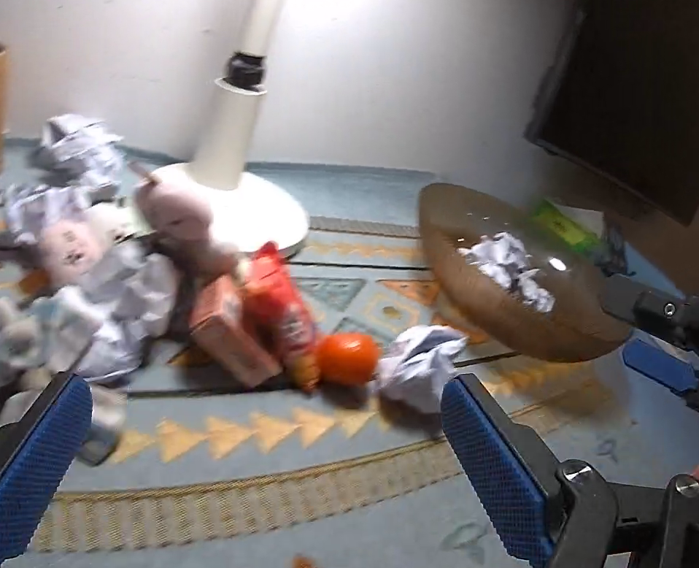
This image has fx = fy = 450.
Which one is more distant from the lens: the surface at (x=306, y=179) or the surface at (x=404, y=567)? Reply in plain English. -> the surface at (x=306, y=179)
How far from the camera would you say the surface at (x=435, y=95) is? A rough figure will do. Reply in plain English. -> Roughly 54 cm.
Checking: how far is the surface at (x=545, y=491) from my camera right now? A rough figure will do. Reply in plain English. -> Somewhere near 7 cm.
